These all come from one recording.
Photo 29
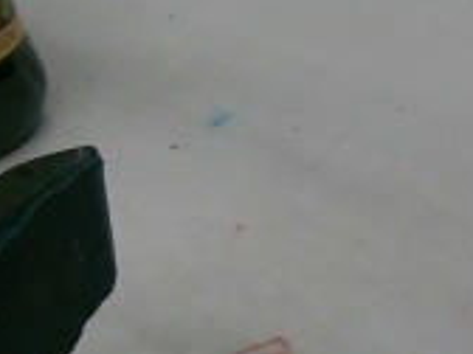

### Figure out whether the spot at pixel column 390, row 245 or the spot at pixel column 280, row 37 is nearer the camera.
spot at pixel column 390, row 245

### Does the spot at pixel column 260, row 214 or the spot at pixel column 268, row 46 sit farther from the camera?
spot at pixel column 268, row 46

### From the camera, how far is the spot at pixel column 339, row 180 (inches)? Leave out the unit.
8.4

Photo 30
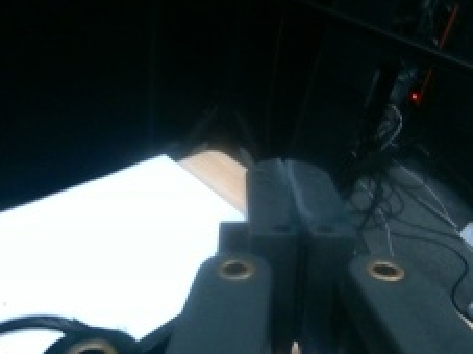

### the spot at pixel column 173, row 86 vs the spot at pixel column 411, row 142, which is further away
spot at pixel column 411, row 142

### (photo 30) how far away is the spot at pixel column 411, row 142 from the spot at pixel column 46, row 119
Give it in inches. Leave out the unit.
60.4

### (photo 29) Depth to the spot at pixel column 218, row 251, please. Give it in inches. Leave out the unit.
7.6

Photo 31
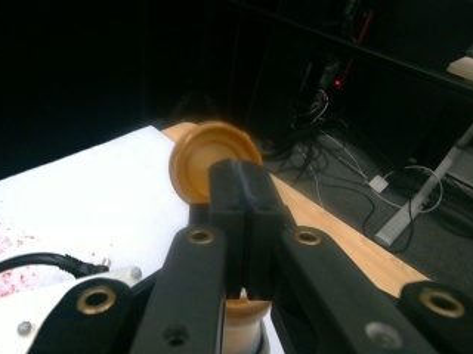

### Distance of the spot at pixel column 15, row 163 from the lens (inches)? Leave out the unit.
42.3

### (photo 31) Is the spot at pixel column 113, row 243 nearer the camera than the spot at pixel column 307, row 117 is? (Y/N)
Y.

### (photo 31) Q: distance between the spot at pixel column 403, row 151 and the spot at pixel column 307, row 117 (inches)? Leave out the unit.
20.6

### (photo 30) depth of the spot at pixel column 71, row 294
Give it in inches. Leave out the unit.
17.0

